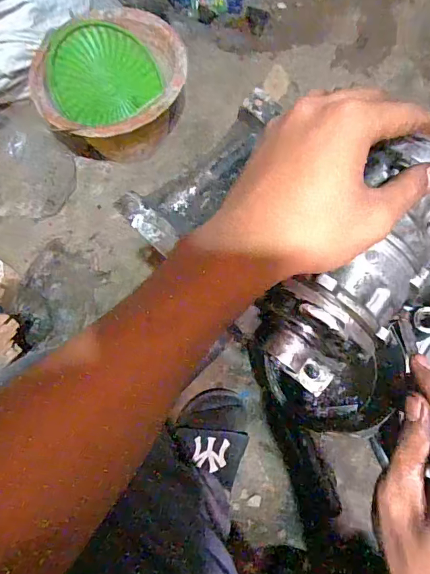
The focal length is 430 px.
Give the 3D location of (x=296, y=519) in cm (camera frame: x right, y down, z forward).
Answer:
(12.9, 36.5, 66.0)

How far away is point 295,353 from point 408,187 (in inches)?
4.63

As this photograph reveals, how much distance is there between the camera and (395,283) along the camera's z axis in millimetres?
254

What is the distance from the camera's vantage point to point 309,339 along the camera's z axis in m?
0.27

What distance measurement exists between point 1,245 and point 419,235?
30.17 inches

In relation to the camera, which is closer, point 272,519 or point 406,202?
point 406,202

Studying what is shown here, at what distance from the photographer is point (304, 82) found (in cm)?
90.7

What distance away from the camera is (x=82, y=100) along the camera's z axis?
0.77m

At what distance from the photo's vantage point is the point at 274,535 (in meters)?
0.65

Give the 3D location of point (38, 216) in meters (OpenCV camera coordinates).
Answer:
(-0.327, -0.131, 0.812)

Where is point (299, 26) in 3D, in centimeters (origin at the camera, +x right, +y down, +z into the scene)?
(19.3, -59.1, 97.8)

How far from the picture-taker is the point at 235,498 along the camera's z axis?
26.00 inches

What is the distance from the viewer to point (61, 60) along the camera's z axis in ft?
2.46

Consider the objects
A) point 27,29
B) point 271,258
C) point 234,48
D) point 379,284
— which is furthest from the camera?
point 234,48

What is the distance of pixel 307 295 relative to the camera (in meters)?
0.24

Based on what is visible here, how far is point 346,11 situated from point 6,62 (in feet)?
2.40

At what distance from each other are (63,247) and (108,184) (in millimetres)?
151

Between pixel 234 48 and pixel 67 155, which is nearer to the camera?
pixel 67 155

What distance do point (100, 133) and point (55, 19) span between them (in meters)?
0.27

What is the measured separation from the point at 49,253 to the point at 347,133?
69.1 centimetres

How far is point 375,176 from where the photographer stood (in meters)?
0.26

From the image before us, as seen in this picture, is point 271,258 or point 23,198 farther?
point 23,198

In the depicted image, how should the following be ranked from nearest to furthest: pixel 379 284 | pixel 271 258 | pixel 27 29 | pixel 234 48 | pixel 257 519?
pixel 271 258
pixel 379 284
pixel 257 519
pixel 27 29
pixel 234 48
